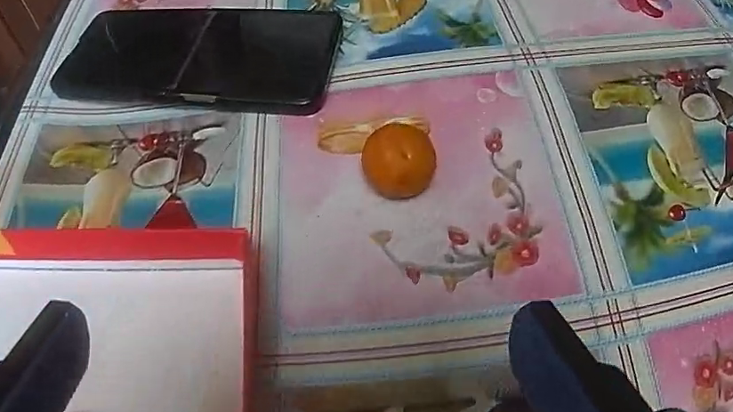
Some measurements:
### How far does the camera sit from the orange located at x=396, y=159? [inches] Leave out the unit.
8.7

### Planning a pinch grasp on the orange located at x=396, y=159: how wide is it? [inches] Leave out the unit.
1.2

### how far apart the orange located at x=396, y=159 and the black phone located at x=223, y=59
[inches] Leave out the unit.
4.9

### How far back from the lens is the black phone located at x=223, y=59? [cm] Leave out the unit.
29.9

